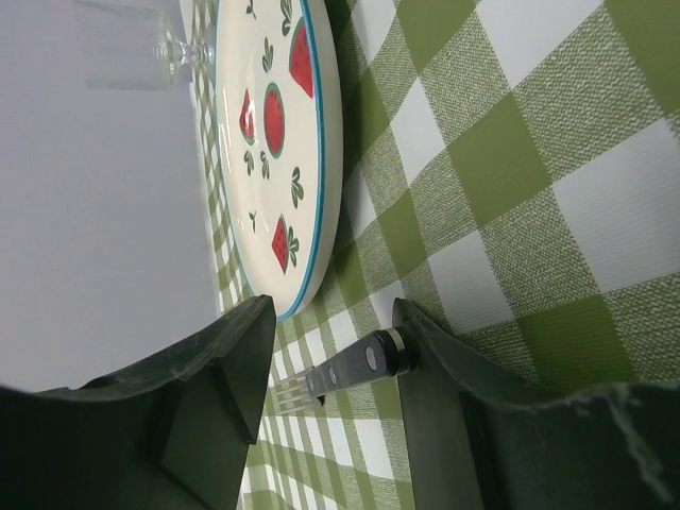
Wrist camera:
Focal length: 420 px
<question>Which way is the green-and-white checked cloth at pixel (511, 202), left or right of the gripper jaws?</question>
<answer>right</answer>
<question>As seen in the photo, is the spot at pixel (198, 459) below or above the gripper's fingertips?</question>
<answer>below</answer>
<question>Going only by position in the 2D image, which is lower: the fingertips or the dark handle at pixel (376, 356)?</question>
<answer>the dark handle at pixel (376, 356)</answer>
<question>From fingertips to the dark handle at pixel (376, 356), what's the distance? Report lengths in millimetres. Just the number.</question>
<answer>31</answer>
